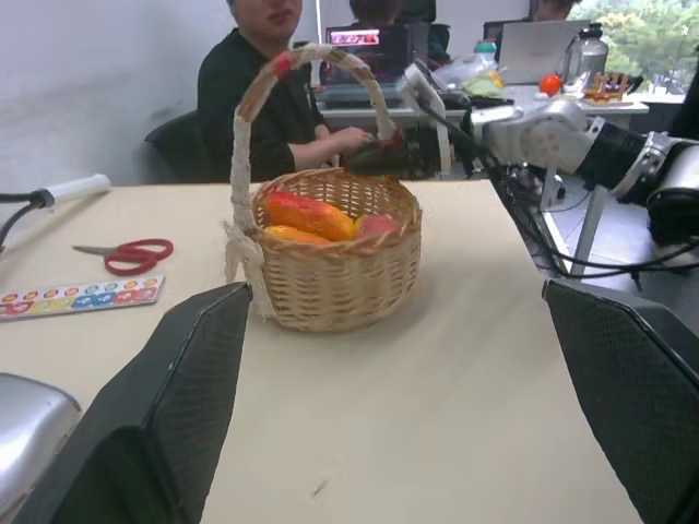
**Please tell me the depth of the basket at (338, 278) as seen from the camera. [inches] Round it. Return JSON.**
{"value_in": 15}

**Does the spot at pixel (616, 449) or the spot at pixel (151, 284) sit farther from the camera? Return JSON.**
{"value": "spot at pixel (151, 284)"}

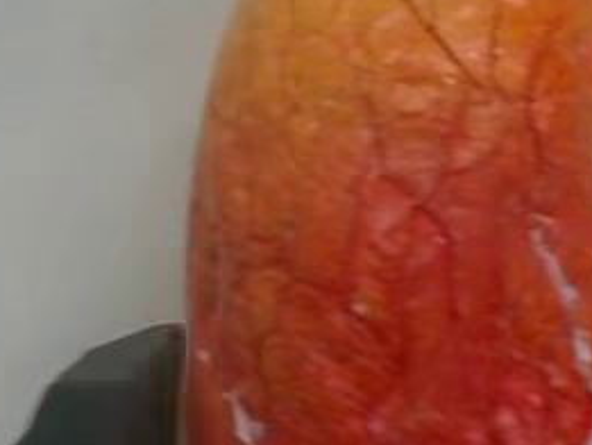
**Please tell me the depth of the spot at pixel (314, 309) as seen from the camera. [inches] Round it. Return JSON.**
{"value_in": 3}

